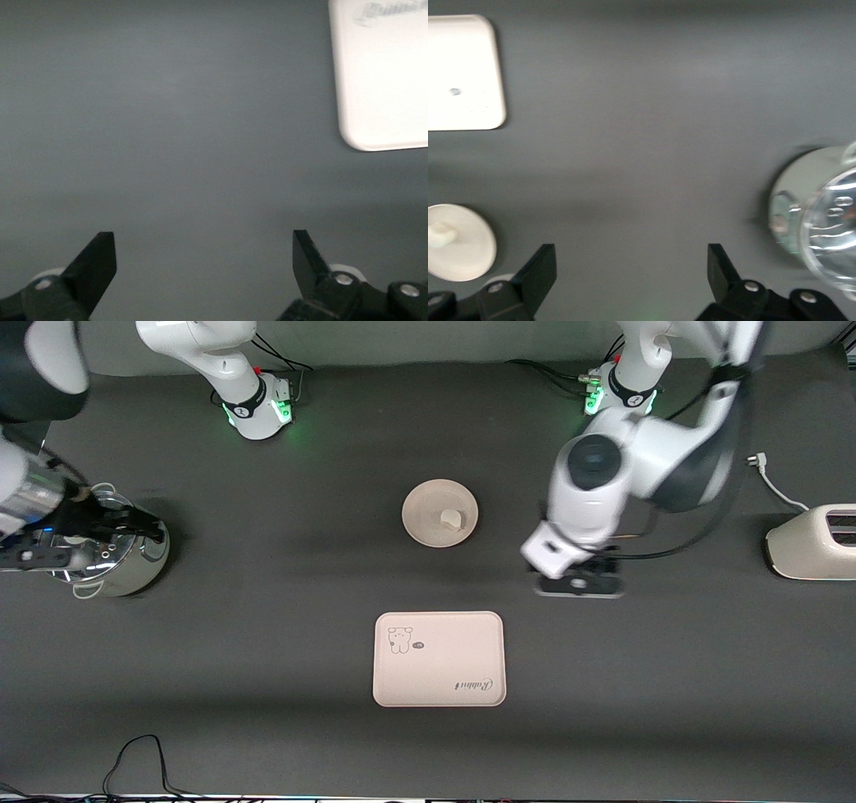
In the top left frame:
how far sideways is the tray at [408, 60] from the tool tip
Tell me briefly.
236 mm right, roughly.
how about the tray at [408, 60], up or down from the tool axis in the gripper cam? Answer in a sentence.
Move the hand up.
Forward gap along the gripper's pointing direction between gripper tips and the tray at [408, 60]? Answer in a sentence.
The tray at [408, 60] is 222 mm ahead.
